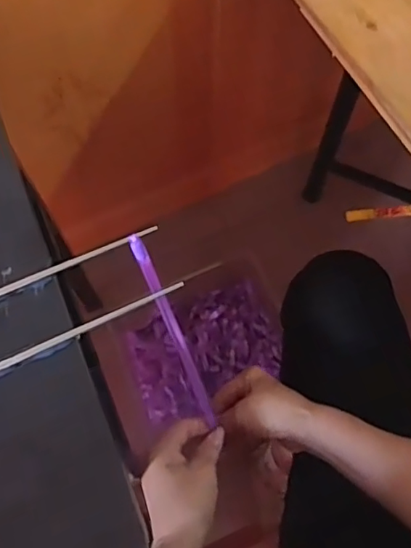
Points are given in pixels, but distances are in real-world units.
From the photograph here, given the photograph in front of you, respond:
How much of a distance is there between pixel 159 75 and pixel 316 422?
1.786 feet

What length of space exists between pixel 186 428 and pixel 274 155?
73.5 centimetres

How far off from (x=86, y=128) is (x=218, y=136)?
384 millimetres

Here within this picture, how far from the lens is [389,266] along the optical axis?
3.714 feet

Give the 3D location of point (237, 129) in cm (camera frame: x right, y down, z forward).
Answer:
(6.8, -30.9, 110.2)

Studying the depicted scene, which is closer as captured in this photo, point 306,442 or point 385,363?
point 306,442

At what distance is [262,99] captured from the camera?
3.346 feet

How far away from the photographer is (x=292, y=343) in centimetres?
71.4

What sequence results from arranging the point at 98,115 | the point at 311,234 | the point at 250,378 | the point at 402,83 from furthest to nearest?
the point at 311,234 > the point at 98,115 > the point at 250,378 > the point at 402,83

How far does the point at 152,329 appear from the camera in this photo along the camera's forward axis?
107.4cm

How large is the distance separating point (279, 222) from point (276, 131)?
228mm

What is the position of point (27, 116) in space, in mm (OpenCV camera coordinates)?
(-243, -217, 720)

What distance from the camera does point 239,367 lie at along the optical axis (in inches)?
40.26

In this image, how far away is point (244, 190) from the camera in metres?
1.222

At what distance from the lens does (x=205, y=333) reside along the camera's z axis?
1.036m

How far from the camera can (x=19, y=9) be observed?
1.854ft

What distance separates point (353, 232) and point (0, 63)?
803 mm

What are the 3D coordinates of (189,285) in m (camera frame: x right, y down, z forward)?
(-0.030, 0.017, 1.099)

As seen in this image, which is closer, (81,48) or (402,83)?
(402,83)

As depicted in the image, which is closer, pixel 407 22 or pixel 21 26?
pixel 407 22

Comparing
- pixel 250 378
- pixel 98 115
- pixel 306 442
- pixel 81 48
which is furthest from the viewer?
pixel 98 115

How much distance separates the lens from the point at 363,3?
1.673 ft

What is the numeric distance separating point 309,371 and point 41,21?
1.745 ft
